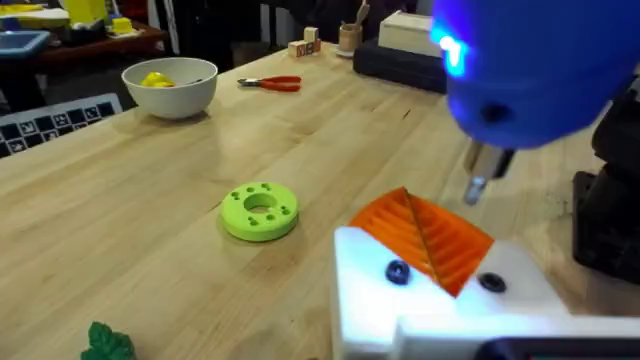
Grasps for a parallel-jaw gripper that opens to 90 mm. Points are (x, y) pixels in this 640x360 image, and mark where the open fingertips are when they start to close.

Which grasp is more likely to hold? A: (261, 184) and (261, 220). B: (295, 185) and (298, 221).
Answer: A

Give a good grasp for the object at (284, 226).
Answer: [[261, 211], [286, 247]]

